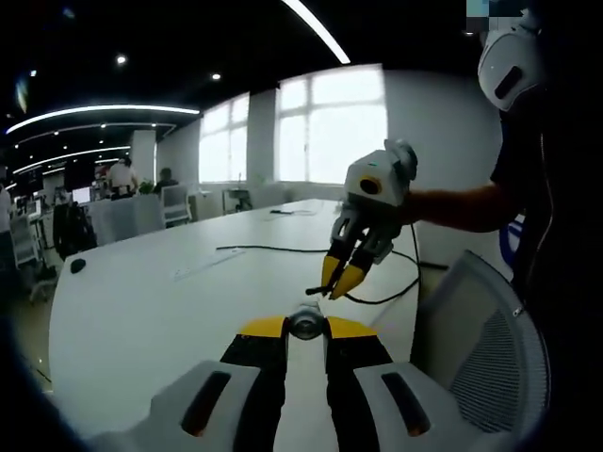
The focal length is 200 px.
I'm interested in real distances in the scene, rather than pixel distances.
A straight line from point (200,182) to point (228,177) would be 110 cm long.
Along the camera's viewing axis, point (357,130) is 231 cm out.
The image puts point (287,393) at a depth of 20 cm.
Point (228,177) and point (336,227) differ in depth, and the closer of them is point (336,227).
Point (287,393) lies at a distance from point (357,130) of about 268 cm.
